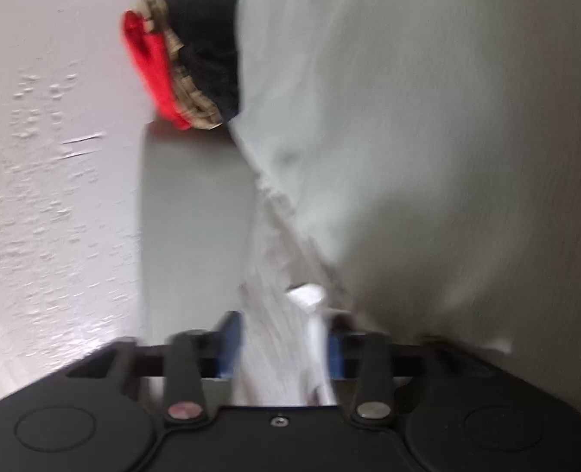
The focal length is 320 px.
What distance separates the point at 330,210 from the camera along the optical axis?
0.180m

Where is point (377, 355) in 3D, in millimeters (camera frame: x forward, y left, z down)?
(80, -24, 32)

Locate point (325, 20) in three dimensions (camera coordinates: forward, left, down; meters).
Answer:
(0.142, -0.019, -0.114)

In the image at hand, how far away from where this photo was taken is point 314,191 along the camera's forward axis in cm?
20.1

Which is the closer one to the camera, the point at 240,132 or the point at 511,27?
the point at 511,27

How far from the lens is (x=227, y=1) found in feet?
1.037

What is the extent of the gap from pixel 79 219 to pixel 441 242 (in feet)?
2.657

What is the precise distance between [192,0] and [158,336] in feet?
2.463

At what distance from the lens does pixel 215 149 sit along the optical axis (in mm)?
539

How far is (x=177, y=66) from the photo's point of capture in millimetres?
370

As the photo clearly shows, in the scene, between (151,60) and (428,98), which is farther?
(151,60)

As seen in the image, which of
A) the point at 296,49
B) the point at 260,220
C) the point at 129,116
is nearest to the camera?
the point at 296,49

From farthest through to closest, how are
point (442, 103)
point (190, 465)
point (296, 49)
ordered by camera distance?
point (296, 49) → point (442, 103) → point (190, 465)

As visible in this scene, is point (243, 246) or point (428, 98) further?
point (243, 246)

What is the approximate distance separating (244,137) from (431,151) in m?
0.337

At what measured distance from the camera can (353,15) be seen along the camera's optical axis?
0.389ft

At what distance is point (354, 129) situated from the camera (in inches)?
5.35

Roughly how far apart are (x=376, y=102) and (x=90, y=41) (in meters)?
0.677

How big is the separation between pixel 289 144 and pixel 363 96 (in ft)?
0.371

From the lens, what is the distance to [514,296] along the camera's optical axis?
0.070m

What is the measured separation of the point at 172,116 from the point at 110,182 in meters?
0.319

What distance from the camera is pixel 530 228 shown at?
0.205 ft

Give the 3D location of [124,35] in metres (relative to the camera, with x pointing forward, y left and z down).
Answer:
(0.345, 0.231, -0.285)
